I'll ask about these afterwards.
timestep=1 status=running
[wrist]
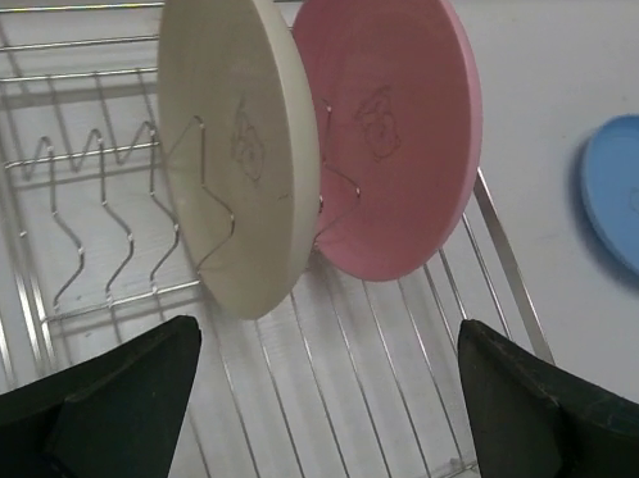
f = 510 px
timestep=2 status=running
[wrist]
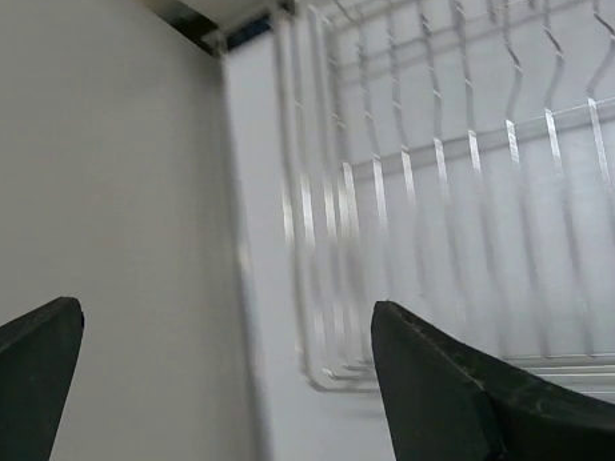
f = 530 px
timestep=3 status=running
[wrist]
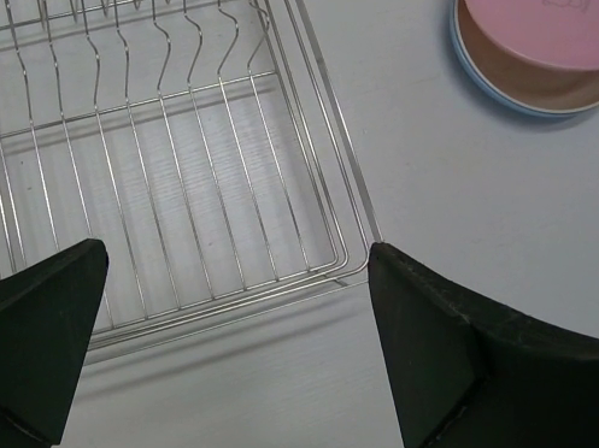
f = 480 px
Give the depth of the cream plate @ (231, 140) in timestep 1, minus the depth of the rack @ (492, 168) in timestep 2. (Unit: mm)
-172mm

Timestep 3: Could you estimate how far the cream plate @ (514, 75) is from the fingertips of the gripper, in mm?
~449mm

